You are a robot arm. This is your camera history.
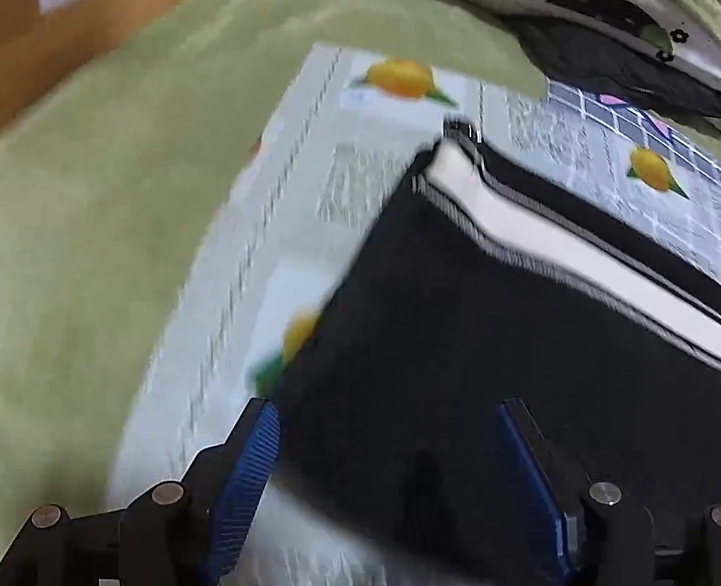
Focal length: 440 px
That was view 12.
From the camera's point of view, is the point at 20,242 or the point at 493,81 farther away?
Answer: As for the point at 493,81 and the point at 20,242, the farther away is the point at 493,81.
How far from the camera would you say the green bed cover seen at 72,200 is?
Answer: The green bed cover seen at 72,200 lies at roughly 19 centimetres from the camera.
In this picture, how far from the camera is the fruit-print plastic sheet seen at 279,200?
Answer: From the viewpoint of this photo, the fruit-print plastic sheet seen at 279,200 is 23 centimetres away.
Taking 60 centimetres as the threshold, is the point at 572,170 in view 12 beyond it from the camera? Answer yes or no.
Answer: No
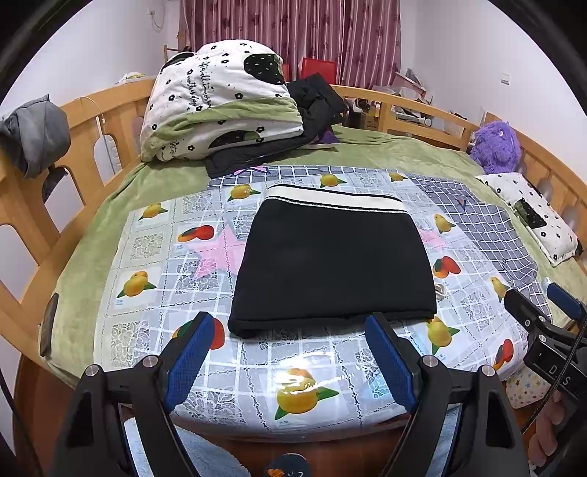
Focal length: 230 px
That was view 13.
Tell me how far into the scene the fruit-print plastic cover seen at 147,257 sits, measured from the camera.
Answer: The fruit-print plastic cover seen at 147,257 lies at roughly 40 centimetres from the camera.
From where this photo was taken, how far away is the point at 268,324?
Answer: The point at 268,324 is at a depth of 29 centimetres.
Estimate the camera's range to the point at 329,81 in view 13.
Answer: The point at 329,81 in view 13 is at a depth of 173 centimetres.
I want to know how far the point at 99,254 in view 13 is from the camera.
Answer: The camera sees the point at 99,254 in view 13 at a depth of 39 centimetres.
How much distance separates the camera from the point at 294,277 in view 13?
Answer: Looking through the camera, the point at 294,277 in view 13 is about 33 centimetres away.
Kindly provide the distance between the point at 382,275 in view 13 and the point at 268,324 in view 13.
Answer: Going straight from the point at 382,275 in view 13 to the point at 268,324 in view 13 covers 19 centimetres.
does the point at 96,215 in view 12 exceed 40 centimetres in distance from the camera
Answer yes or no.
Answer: No
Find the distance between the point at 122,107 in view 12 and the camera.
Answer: Along the camera's viewing axis, the point at 122,107 in view 12 is 24 centimetres out.
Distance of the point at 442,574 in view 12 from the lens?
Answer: Relative to the camera, the point at 442,574 in view 12 sits at a depth of 14 centimetres.
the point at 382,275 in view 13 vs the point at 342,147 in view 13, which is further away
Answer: As for the point at 382,275 in view 13 and the point at 342,147 in view 13, the farther away is the point at 342,147 in view 13.
